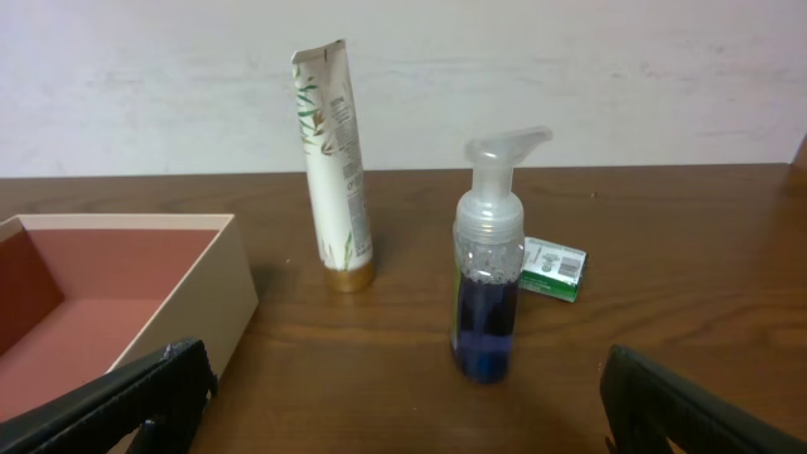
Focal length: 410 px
**Length of the white Pantene tube? Answer in millimetres.**
205

**To pick up the white Pantene tube, how wide is it across? Answer in millimetres.**
46

**Find the depth of the white Pantene tube. Answer in millimetres.**
295

